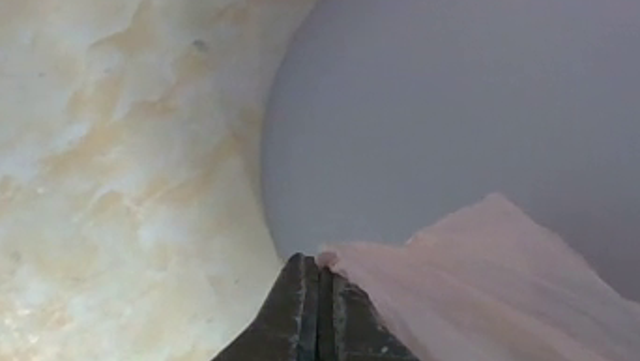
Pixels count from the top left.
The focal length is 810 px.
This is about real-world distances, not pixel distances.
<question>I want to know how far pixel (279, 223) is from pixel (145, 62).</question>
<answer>Looks like 7.8cm.</answer>
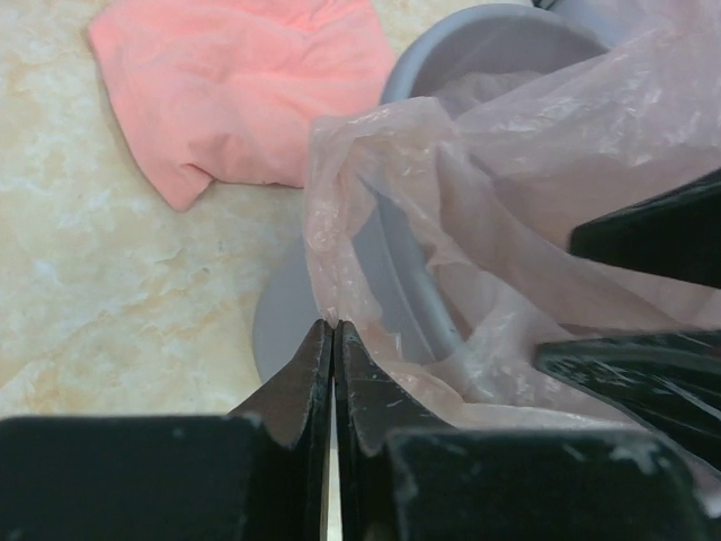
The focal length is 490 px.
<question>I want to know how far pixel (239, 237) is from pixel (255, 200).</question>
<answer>Looks like 4.3cm.</answer>
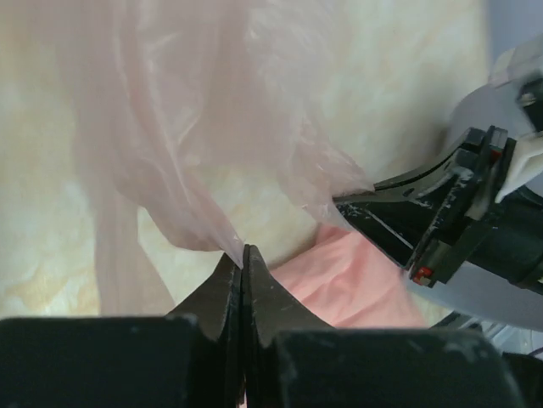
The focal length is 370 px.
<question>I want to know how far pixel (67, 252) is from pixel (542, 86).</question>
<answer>Looks like 31.5cm.</answer>
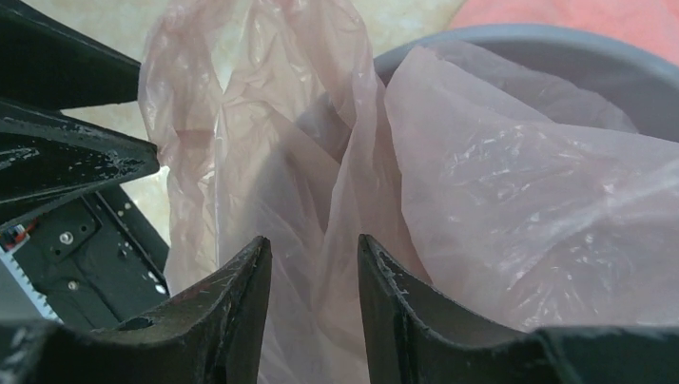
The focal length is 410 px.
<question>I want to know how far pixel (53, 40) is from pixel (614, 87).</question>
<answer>Looks like 23.5cm.</answer>
